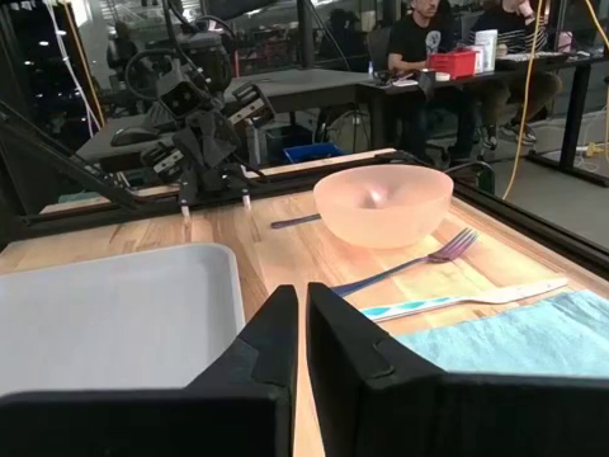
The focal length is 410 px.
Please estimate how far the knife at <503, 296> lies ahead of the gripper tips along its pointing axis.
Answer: Roughly 24.5 centimeters.
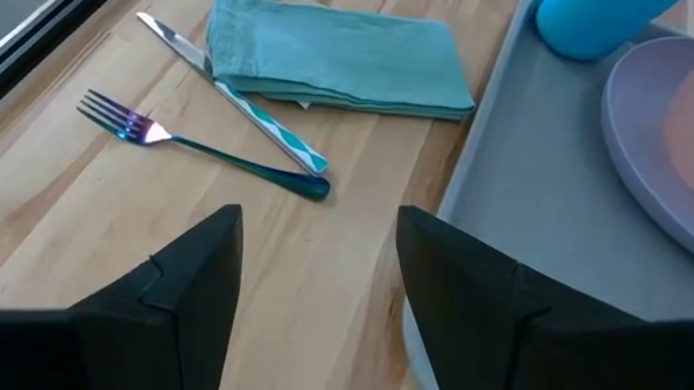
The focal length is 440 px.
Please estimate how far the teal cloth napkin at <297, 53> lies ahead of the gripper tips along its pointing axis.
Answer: Roughly 31.7 centimeters.
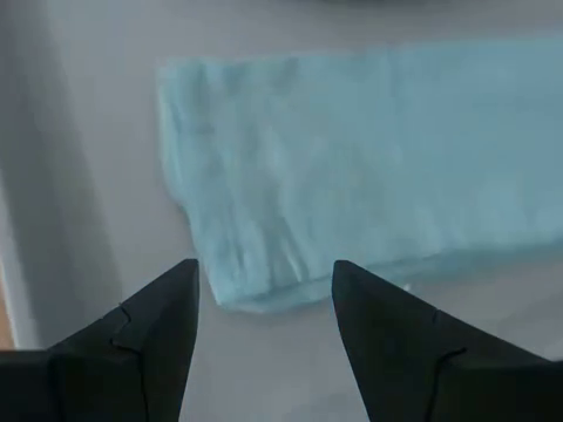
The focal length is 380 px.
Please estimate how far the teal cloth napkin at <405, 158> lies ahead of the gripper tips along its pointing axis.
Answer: Roughly 9.6 centimeters.
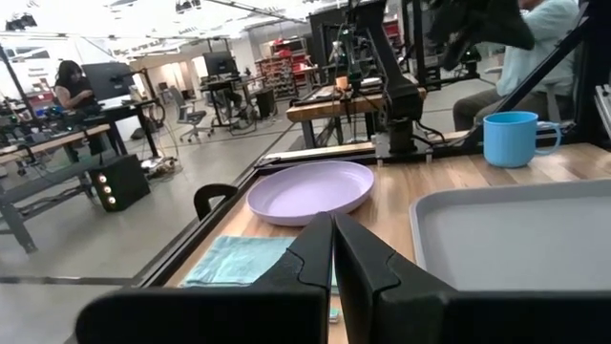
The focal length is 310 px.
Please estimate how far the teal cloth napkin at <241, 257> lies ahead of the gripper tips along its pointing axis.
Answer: Roughly 30.4 centimeters.
